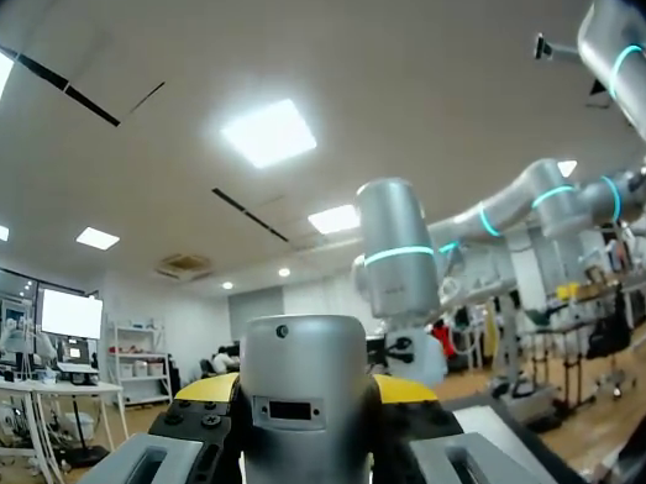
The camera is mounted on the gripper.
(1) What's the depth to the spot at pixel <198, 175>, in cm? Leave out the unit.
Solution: 232
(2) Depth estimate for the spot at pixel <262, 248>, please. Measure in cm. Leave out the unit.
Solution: 412
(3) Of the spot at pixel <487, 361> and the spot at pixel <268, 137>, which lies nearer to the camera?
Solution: spot at pixel <268, 137>
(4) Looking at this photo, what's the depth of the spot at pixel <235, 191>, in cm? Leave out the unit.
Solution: 271
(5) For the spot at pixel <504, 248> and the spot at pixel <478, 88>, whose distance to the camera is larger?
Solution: spot at pixel <504, 248>
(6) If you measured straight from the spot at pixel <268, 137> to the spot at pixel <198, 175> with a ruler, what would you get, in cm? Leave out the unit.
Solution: 88
